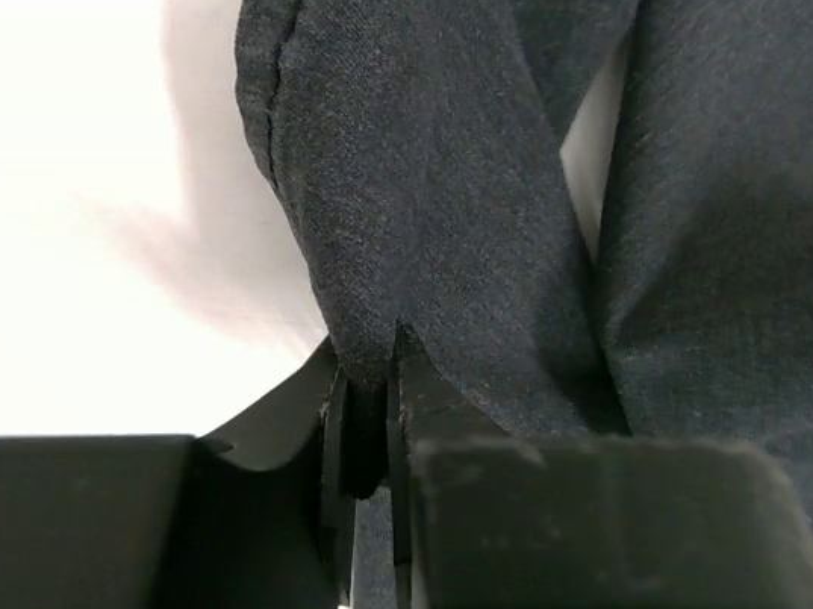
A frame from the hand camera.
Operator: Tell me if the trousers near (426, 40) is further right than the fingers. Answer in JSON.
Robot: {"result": true}
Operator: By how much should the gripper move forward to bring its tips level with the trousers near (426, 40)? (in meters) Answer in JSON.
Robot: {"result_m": 0.040}
